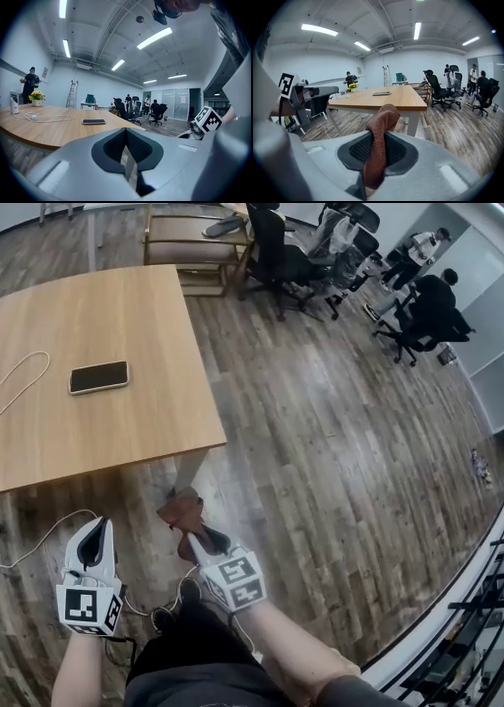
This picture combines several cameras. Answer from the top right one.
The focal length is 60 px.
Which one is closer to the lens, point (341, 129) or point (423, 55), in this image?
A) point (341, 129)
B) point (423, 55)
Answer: A)
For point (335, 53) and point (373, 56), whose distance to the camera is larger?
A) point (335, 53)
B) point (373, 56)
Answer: B)
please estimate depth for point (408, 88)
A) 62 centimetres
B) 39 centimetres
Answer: A)
